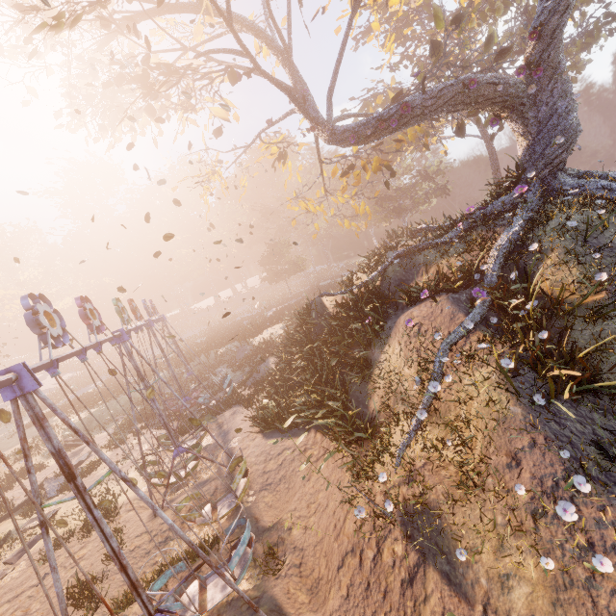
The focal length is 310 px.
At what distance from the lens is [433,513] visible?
19.1ft

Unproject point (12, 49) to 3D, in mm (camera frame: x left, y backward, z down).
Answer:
(16396, -17062, -14317)

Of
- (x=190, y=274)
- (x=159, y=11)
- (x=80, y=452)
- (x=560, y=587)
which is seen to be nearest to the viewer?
(x=560, y=587)

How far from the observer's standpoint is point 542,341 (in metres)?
7.28

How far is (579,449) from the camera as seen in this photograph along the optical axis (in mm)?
5406

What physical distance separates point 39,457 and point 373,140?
2840cm

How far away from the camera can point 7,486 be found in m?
18.2

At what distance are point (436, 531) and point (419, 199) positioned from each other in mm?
42300

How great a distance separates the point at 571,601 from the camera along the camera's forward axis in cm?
435

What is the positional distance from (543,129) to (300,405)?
13372mm

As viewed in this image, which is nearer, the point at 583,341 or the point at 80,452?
the point at 583,341

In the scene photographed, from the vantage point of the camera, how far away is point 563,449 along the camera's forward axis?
5.46 meters

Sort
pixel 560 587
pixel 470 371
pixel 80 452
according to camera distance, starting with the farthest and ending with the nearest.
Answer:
pixel 80 452 → pixel 470 371 → pixel 560 587

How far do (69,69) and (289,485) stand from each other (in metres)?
22.7

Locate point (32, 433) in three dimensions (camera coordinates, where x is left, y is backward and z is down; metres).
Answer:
(24.62, -27.50, 11.21)

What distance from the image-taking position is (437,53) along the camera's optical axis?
14203 millimetres

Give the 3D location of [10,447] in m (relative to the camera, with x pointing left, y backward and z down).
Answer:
(25.37, -26.23, 11.85)

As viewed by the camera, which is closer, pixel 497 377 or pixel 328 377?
pixel 497 377

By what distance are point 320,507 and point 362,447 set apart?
1.93 metres

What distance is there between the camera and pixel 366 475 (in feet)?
23.6

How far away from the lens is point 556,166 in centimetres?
1061

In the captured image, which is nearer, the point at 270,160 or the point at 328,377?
the point at 328,377

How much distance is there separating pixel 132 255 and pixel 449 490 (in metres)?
71.5
